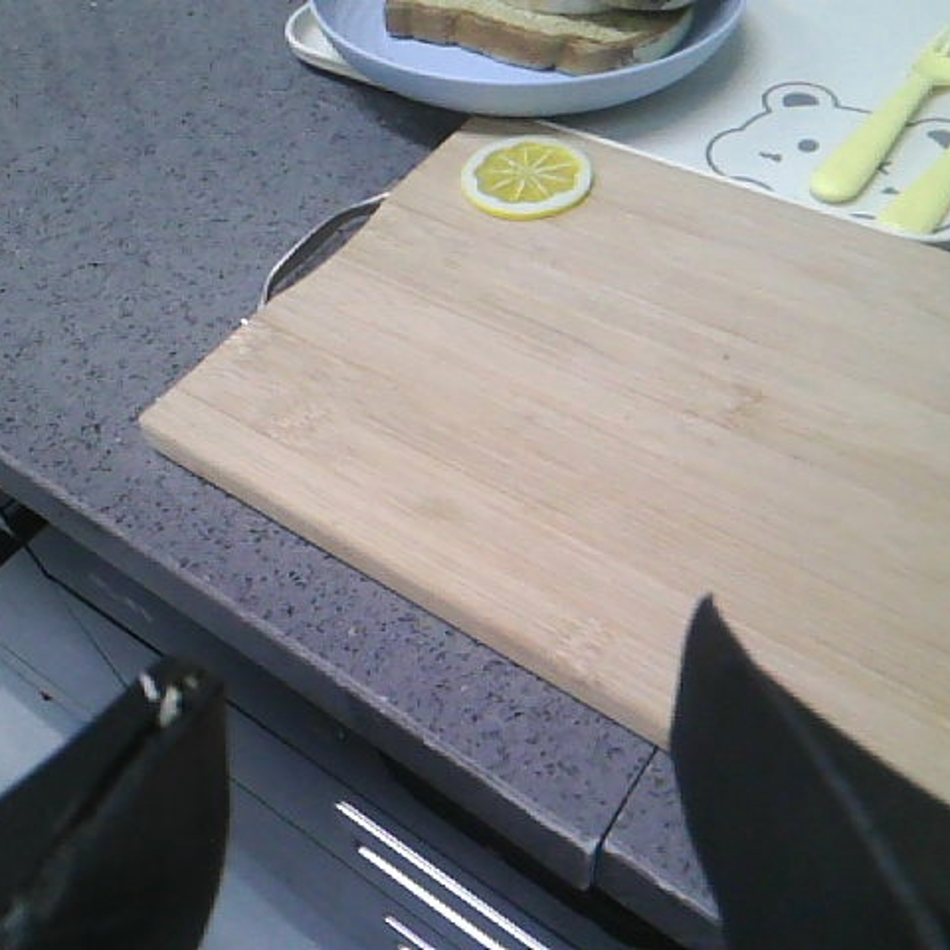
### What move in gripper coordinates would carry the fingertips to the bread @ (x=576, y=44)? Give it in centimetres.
The hand-frame displacement from the fingertips to the bread @ (x=576, y=44) is 6.8 cm right, 8.9 cm up and 41.7 cm forward.

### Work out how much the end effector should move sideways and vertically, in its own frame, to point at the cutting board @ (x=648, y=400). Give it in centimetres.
Move the gripper 7.6 cm right and 3.5 cm down.

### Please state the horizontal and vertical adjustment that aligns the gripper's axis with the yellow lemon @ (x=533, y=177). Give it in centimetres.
To center the yellow lemon @ (x=533, y=177) on the tool axis, the gripper moves 4.3 cm right and 3.3 cm up.

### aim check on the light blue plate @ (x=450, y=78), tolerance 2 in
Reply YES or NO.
NO

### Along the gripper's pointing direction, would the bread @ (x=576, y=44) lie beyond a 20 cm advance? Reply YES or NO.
YES

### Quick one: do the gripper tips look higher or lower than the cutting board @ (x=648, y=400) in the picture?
In the picture, the gripper tips appear lower than the cutting board @ (x=648, y=400).

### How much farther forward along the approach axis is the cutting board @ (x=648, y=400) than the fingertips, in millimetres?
Looks like 239 mm.

